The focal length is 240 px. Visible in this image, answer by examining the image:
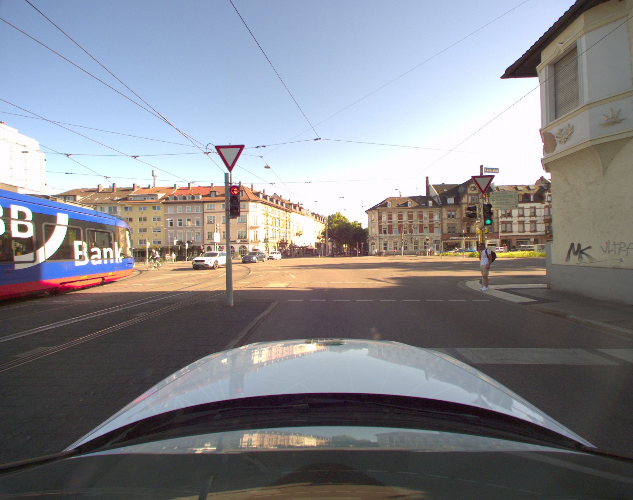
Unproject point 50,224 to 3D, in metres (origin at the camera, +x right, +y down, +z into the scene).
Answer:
(-8.89, -0.78, 7.80)

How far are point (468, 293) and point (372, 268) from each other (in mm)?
9901

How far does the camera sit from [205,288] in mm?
9293

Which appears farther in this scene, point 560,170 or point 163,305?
point 560,170

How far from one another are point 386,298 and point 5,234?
10.9m

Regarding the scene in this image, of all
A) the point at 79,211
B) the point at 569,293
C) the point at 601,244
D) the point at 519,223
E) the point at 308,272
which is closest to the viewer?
the point at 601,244

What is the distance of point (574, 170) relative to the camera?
6.72m

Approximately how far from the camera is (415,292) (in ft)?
26.8

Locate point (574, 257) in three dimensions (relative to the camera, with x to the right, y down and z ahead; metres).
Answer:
(7.40, 0.27, 6.90)

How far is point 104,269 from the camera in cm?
1030

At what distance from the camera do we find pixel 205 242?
191 ft

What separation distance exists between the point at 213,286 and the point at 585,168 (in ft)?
42.0

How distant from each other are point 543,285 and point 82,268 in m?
17.1

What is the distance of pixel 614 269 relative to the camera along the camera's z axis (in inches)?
232

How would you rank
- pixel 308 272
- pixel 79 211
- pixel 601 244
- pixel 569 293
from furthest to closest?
pixel 308 272, pixel 79 211, pixel 569 293, pixel 601 244

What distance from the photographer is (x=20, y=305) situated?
6858mm

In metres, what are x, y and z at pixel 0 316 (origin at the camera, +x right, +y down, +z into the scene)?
(-7.63, 1.59, 5.64)

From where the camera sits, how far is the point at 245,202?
58151 mm

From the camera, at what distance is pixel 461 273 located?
1367 centimetres

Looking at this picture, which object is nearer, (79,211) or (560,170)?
(560,170)

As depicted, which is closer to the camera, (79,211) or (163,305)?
(163,305)

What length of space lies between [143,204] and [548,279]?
73.1 metres

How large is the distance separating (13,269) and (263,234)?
2143 inches
